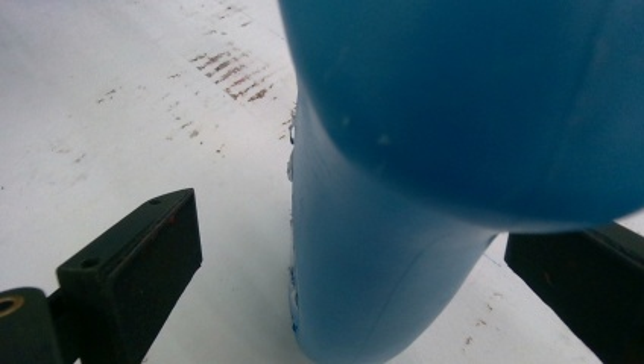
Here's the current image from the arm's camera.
Let me know how far beyond the point at column 117, row 167 the point at column 129, row 44 sits along the viewing direction.
by 0.069 m
Relative to the camera, is the point at column 81, row 129 farther off than the point at column 533, row 257?
yes
Range to the point at column 102, row 18?
0.286 m.
Any idea how far the point at column 81, row 129 is from the point at column 225, row 246?
Just about 0.133 m.
Which is closer: the point at column 131, row 255, the point at column 225, row 246?
The point at column 131, row 255, I think.
What distance is there between the point at column 131, row 255 and the point at column 102, row 18?
That's roughly 0.313 m.
